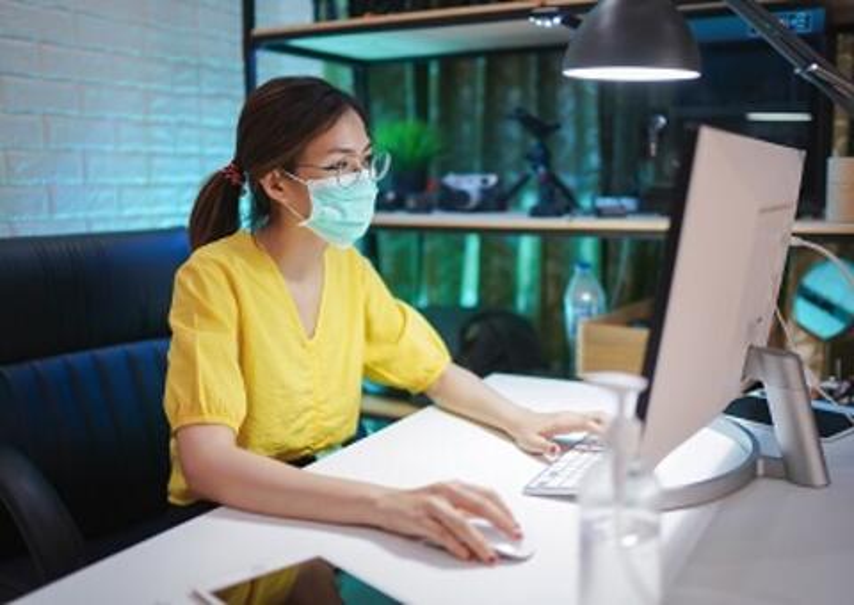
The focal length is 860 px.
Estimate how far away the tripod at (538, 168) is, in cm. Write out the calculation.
Edge pixels: (540, 117), (537, 216)
Actual span ≈ 25.1 cm
Apparent span = √((540 − 537)² + (216 − 117)²) = 99 px
Distance from the camera = focal length × actual span ÷ apparent span = 860 × 25.1 ÷ 99 = 218.0 cm
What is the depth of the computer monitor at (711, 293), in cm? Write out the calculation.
Edge pixels: (730, 132), (658, 463)
Actual span ≈ 32.5 cm
Apparent span = √((730 − 658)² + (463 − 132)²) = 339 px
Distance from the camera = focal length × actual span ÷ apparent span = 860 × 32.5 ÷ 339 = 82.4 cm
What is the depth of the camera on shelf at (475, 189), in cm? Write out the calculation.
Edge pixels: (438, 193), (504, 193)
Actual span ≈ 17.5 cm
Apparent span = 504 − 438 = 66 px
Distance from the camera = focal length × actual span ÷ apparent span = 860 × 17.5 ÷ 66 = 228.0 cm
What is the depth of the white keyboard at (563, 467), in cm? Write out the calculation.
Edge pixels: (531, 495), (596, 435)
Actual span ≈ 12.1 cm
Apparent span = √((596 − 531)² + (495 − 435)²) = 88 px
Distance from the camera = focal length × actual span ÷ apparent span = 860 × 12.1 ÷ 88 = 118.2 cm
